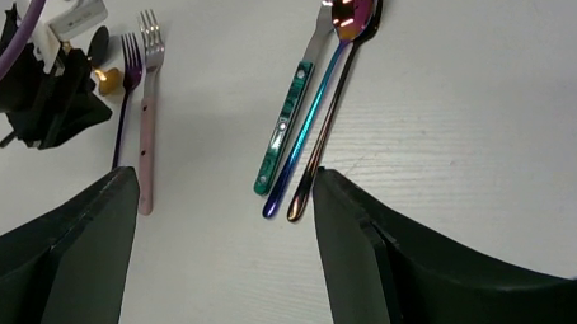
What's the fingertip-to-target distance if the target is the teal-handled fork near x=295, y=103 in cm? No need to be exact. Leave out the unit. 26
If the gripper moves 10 cm in the direction it points, is it still short of the iridescent spoon near x=355, y=9, or not? Yes.
Determine the left-right offset of the iridescent spoon near x=355, y=9 from the fingertips. Give it in cm. No need to be exact. 10 to the right
How far does the blue fork near x=301, y=140 sit to either side of the jaws in cm? No need to be exact. 6 to the right
